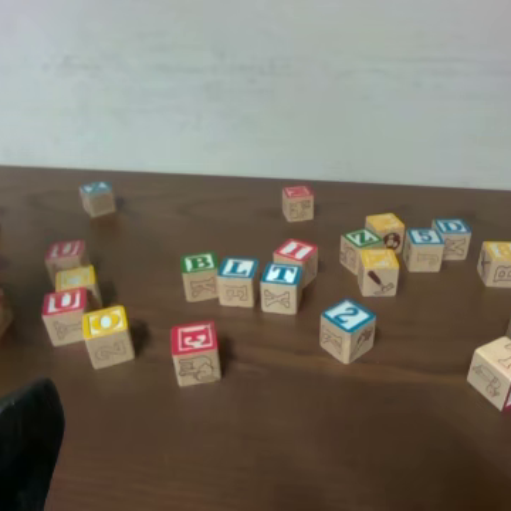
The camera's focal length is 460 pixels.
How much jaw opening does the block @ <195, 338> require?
For the block @ <195, 338>, the width is 1.2 inches.

